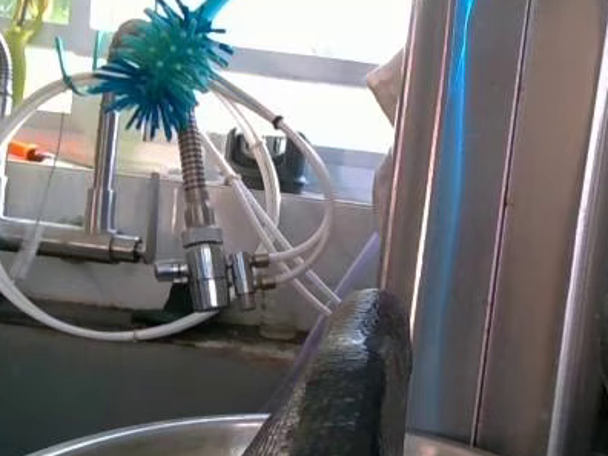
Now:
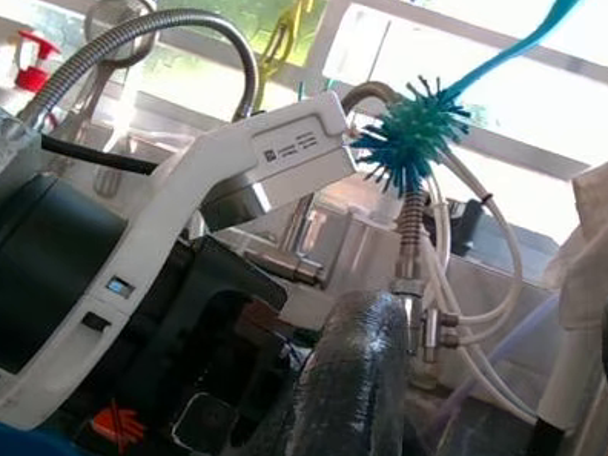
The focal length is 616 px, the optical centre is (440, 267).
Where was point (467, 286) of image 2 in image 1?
[308, 224]
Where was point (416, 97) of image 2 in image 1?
[153, 20]
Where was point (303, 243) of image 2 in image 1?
[113, 219]
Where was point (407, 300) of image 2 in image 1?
[204, 249]
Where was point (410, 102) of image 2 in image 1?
[148, 27]
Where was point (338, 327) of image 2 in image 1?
on the gripper
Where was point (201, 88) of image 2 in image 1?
out of view
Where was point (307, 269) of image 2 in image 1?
[123, 245]
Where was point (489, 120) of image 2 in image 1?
[288, 41]
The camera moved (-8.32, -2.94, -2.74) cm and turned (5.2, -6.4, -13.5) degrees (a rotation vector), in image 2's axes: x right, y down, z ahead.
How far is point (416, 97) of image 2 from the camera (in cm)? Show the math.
Match in image 1: (153, 20)
Lens distortion: small
Without the rotation = (153, 20) rotated by (-5.2, 6.4, 13.5) degrees = (294, 43)
Parallax in x = 294 - 416 = -122 px
Pixels from centre = 294 - 440 = -146 px
Depth = (focal length · move right - pixels from centre · move ahead) / parallax = (616 · (-8.32) - (-146) · (-2.74)) / (-122) = (-5125.12 - 400.04) / (-122) = -5525.16 / (-122) = 45.3 cm
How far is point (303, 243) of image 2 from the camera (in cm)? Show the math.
Match in image 1: (113, 219)
Lens distortion: small
Without the rotation = (113, 219) rotated by (-5.2, 6.4, 13.5) degrees = (211, 213)
Parallax in x = 211 - 303 = -92 px
Pixels from centre = 211 - 440 = -229 px
Depth = (focal length · move right - pixels from centre · move ahead) / parallax = (616 · (-8.32) - (-229) · (-2.74)) / (-92) = (-5125.12 - 627.46) / (-92) = -5752.58 / (-92) = 62.5 cm
